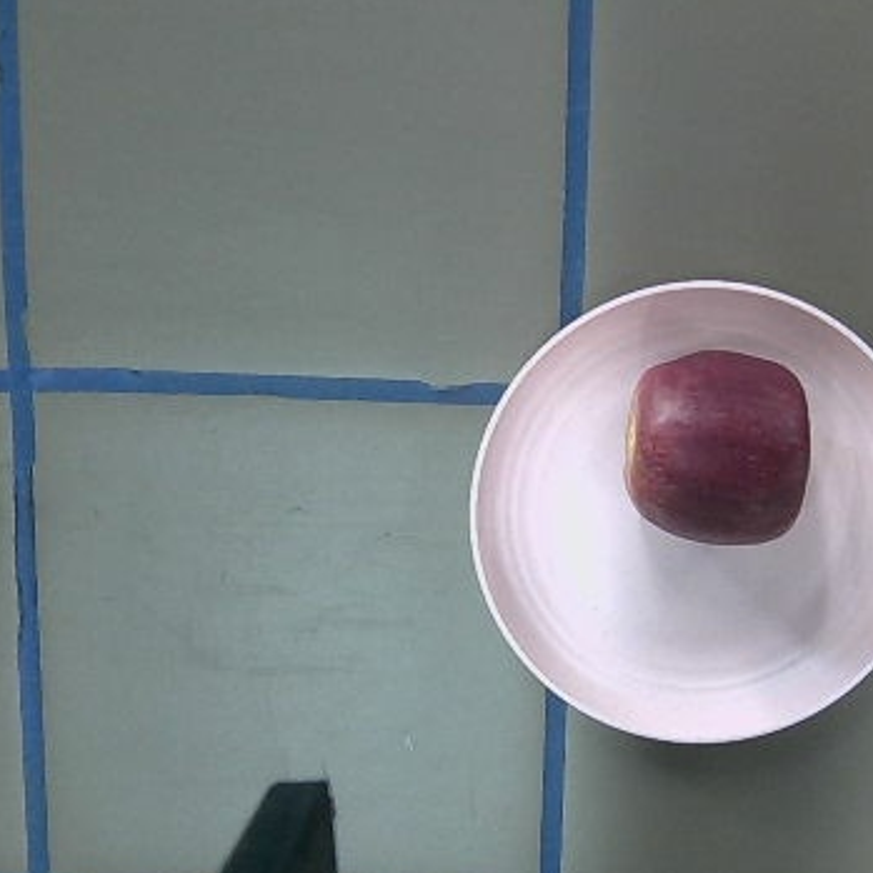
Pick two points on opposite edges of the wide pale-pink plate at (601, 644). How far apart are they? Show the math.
Actual size ≈ 19.6 cm
Edges: (705, 281), (705, 741)
Size in the image = 741 − 281 = 460 px
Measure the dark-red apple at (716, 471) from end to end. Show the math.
Actual size ≈ 7.4 cm
Edges: (716, 351), (716, 544)
Size in the image = 544 − 351 = 193 px
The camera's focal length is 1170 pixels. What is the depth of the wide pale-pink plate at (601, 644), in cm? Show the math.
Depth = focal length × actual size ÷ size in the image = 1170 × 19.6 ÷ 460 = 49.9 cm
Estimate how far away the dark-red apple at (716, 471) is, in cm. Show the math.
Depth = focal length × actual size ÷ size in the image = 1170 × 7.4 ÷ 193 = 44.9 cm
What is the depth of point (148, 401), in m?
0.511
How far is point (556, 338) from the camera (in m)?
0.478
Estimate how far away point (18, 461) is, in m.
0.514
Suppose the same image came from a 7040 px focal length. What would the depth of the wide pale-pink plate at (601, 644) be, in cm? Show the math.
Depth = focal length × actual size ÷ size in the image = 7040 × 19.6 ÷ 460 = 300.0 cm
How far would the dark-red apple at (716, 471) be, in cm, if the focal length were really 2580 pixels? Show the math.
Depth = focal length × actual size ÷ size in the image = 2580 × 7.4 ÷ 193 = 98.9 cm
